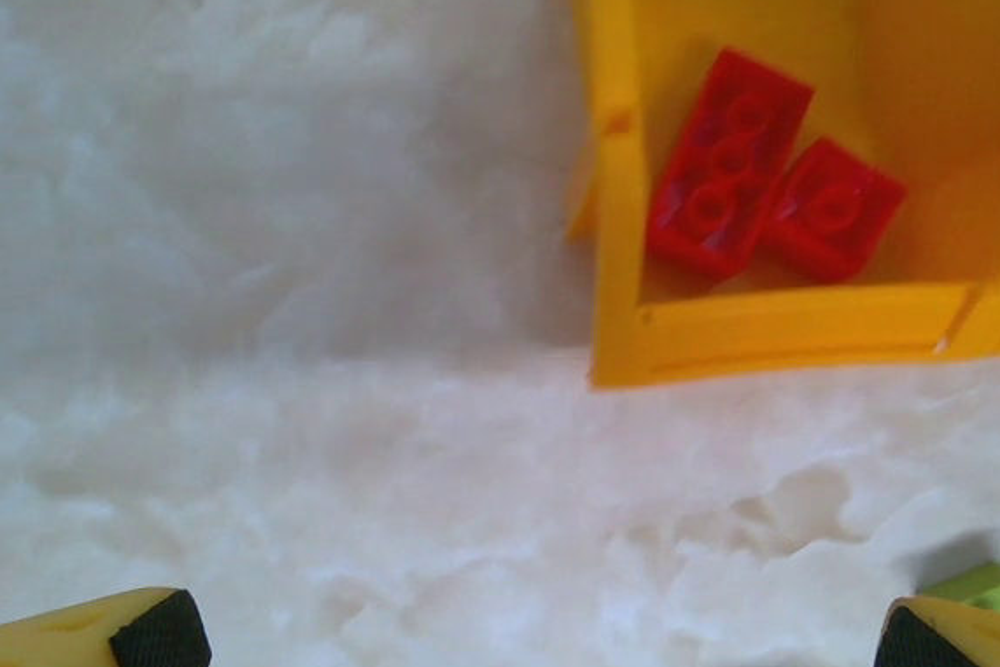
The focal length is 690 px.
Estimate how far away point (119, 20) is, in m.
0.223
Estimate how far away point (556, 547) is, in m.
0.218
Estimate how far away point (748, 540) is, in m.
0.222
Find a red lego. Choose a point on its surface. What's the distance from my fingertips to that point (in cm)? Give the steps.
Where the fingertips would meet: at (538, 628), depth ≈ 9.4 cm
Red lego: at (717, 188), depth ≈ 20.8 cm
Forward = object depth - fingertip depth = 20.8 - 9.4 = 11.4 cm
Right of the fingertips ≈ 5.5 cm
Down from the fingertips ≈ -9.1 cm
Straight-line distance = √(forward² + right² + down²) = √(11.4² + 5.5² + (-9.1)²) = 15.6 cm
